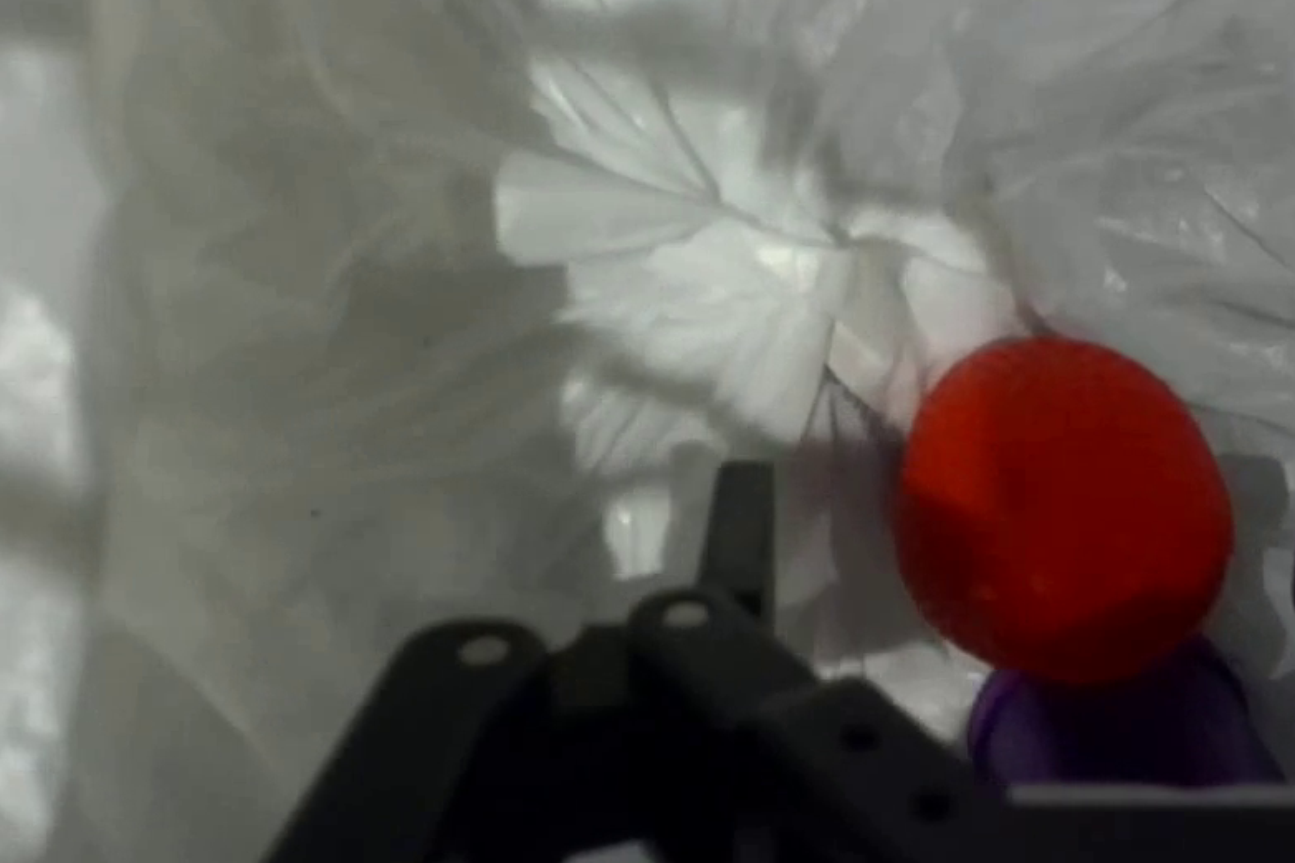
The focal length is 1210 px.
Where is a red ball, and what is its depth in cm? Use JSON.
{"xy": [1059, 508], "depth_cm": 14.9}
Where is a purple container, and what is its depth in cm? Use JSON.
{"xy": [1155, 731], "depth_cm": 16.3}
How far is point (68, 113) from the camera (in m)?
0.161
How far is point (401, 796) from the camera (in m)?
0.093
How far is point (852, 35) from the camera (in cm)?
16.1
